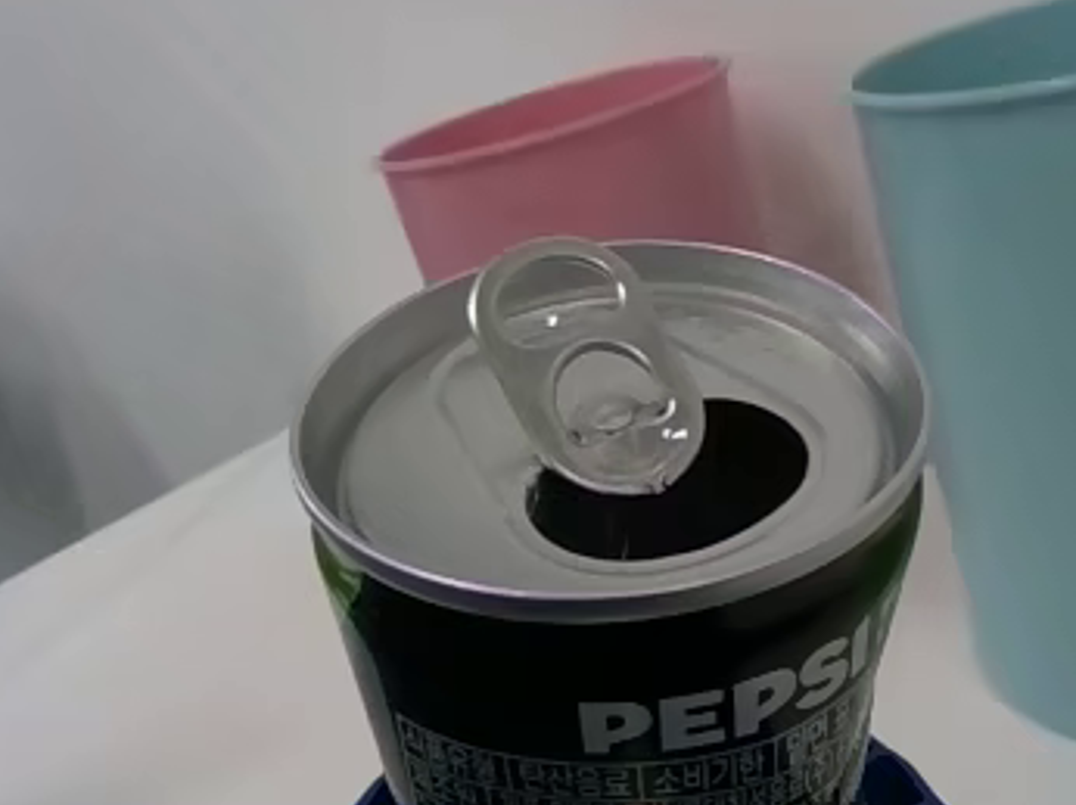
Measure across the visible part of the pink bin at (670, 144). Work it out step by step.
True span: about 14.9 cm
Edge pixels: (389, 187), (738, 151)
Span in the image = sqrt((738 - 389)^2 + (187 - 151)^2) = 351 px
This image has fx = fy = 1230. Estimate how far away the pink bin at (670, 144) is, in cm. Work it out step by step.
Distance from the camera = focal length * true span / span in the image = 1230 * 14.9 / 351 = 52.2 cm
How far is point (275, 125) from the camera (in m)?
0.894
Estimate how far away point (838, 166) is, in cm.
57.4
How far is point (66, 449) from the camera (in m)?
1.636
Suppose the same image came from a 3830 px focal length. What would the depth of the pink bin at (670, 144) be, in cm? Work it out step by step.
Distance from the camera = focal length * true span / span in the image = 3830 * 14.9 / 351 = 162.6 cm
